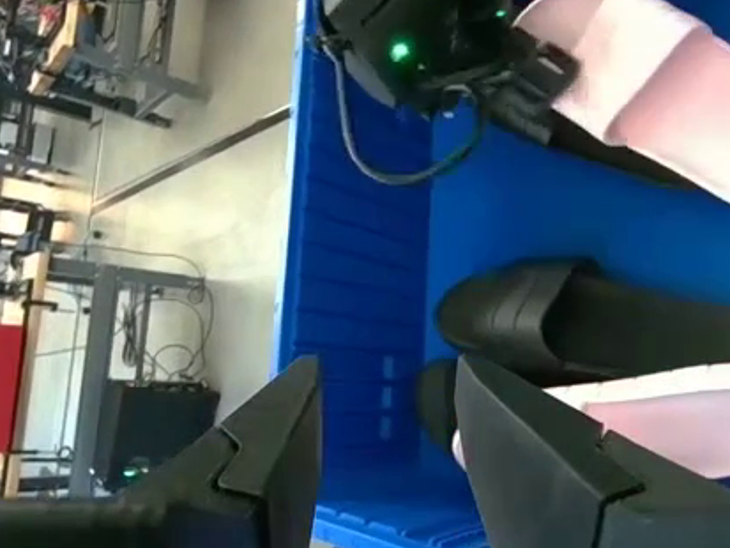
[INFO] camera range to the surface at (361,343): 57 cm
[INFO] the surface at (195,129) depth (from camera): 323 cm
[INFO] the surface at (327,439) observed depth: 52 cm
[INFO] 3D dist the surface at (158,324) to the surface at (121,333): 25 cm
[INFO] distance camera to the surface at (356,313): 57 cm
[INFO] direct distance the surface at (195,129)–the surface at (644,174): 308 cm
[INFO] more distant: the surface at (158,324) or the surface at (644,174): The surface at (158,324)
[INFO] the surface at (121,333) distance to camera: 293 cm
